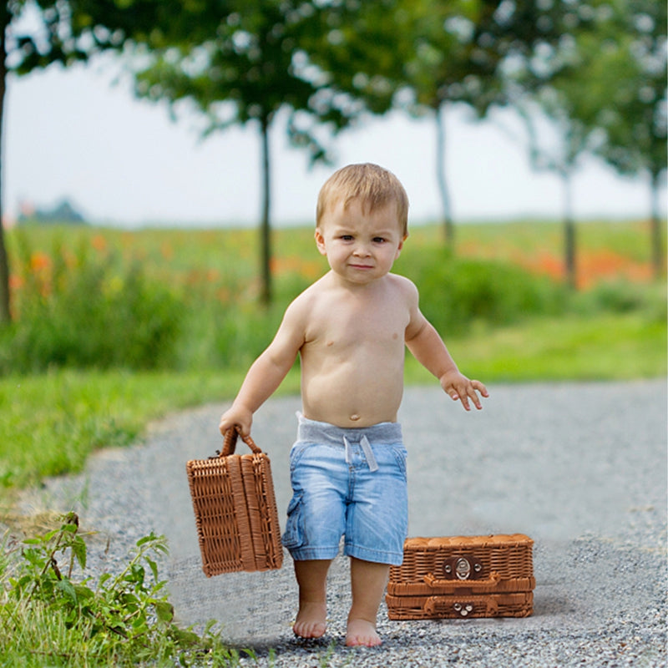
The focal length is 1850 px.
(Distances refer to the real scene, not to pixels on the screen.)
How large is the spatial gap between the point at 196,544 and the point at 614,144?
23.1 metres

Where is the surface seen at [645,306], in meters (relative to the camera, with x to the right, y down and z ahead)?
(4.54, -0.40, 26.98)

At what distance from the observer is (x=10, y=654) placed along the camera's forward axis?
4.65 m

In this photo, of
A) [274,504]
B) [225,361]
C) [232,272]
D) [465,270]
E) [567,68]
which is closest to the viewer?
[274,504]

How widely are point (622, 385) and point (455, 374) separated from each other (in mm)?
9606

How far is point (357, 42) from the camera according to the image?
1819cm

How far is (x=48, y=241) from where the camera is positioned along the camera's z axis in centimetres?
2330

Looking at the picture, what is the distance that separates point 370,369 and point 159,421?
6.12 m

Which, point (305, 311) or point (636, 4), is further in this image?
point (636, 4)

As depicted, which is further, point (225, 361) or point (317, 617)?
point (225, 361)

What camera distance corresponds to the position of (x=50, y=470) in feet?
28.5

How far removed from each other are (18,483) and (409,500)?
179 centimetres

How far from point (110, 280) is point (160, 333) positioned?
3.12 ft

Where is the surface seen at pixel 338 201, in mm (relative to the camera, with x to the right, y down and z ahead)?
(13, -365, 5098)

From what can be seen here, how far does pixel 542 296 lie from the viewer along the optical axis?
25234 millimetres

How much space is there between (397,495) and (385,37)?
44.7ft

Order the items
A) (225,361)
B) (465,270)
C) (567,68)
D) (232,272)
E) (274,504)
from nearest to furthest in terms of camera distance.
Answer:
(274,504), (225,361), (232,272), (465,270), (567,68)

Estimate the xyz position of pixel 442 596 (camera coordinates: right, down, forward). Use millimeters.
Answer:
(336, 811, 5703)

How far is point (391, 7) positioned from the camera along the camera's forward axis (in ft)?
61.7

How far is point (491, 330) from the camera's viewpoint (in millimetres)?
22187

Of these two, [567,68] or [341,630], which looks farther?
[567,68]

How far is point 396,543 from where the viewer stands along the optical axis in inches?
205

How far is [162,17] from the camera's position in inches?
556
